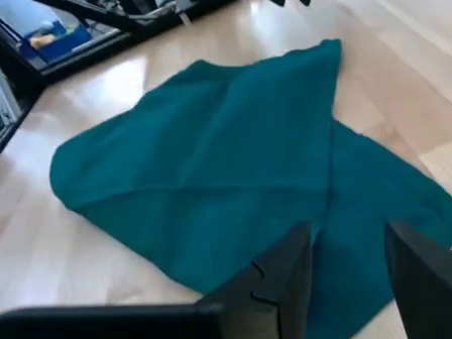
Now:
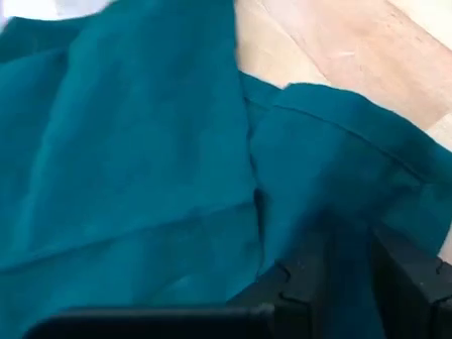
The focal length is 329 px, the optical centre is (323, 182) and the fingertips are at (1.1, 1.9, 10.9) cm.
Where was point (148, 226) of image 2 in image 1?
[260, 186]
